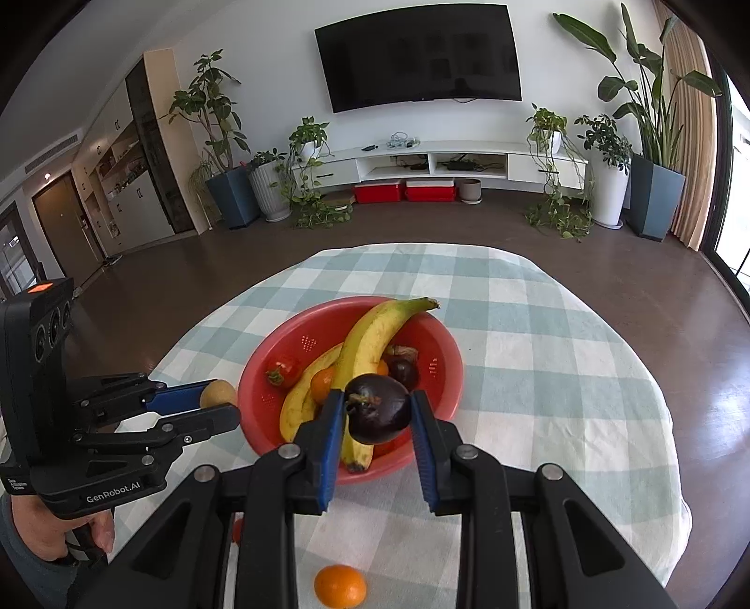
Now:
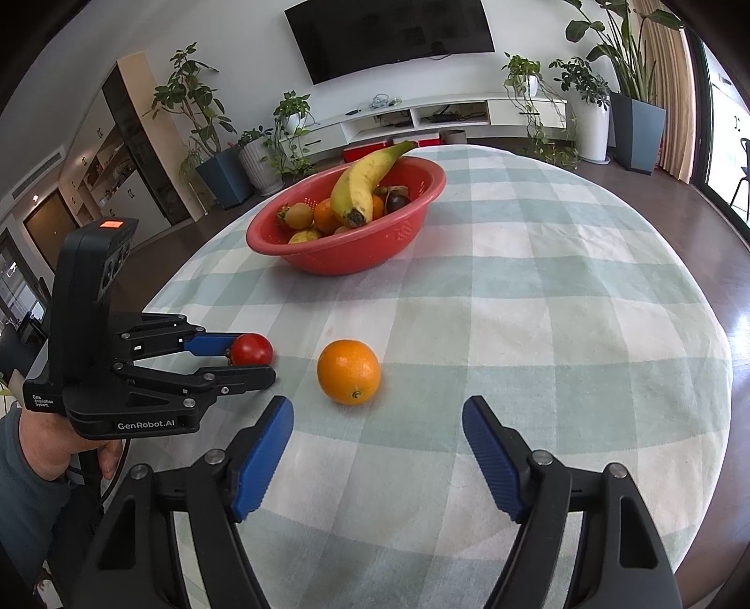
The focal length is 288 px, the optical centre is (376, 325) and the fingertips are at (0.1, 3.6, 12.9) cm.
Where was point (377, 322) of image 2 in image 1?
[367, 532]
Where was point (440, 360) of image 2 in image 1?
[419, 577]
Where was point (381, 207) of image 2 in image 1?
[385, 374]
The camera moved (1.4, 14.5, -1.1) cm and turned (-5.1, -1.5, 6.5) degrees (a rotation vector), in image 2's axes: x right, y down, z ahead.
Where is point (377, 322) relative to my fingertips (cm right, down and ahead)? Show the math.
In image 1: (367, 532)
Lens distortion: too large to triangulate
Estimated depth ≈ 20.4 cm
Right of the camera = (x - centre x) * depth / focal length = (377 - 376) * 20.4 / 288 = 0.1 cm
Down from the camera = (y - centre y) * depth / focal length = (322 - 325) * 20.4 / 288 = -0.2 cm
Offset = (right, down, depth) - fingertips = (0.1, -0.2, 20.4) - (0.1, 3.6, 12.9) = (0.0, -3.8, 7.5) cm
Between the fingers? no
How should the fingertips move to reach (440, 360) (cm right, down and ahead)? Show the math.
In image 1: (419, 577)
Lens distortion: too large to triangulate
Estimated depth ≈ 17.1 cm
Right of the camera = (x - centre x) * depth / focal length = (440 - 376) * 17.1 / 288 = 3.8 cm
Down from the camera = (y - centre y) * depth / focal length = (360 - 325) * 17.1 / 288 = 2.1 cm
Offset = (right, down, depth) - fingertips = (3.8, 2.1, 17.1) - (0.1, 3.6, 12.9) = (3.7, -1.5, 4.2) cm
Between the fingers? no
